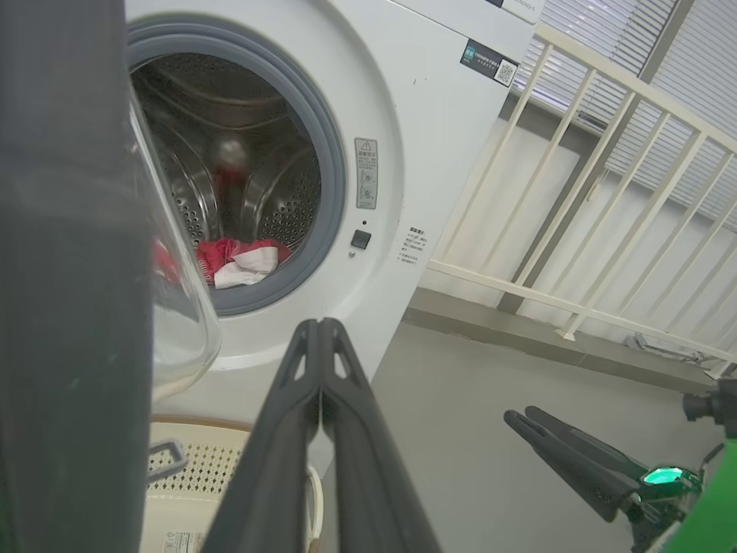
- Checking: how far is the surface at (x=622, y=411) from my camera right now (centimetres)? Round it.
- Somewhere near 135 centimetres.
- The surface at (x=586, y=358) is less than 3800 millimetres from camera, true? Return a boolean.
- true
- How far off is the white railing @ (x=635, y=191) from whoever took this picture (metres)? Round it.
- Around 1.51 metres.
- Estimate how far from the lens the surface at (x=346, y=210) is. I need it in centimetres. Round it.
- The surface at (x=346, y=210) sits about 45 centimetres away.
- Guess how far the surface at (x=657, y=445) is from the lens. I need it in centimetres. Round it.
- Somewhere near 122 centimetres.
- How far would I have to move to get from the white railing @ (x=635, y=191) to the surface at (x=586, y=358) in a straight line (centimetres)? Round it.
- It's about 67 centimetres.
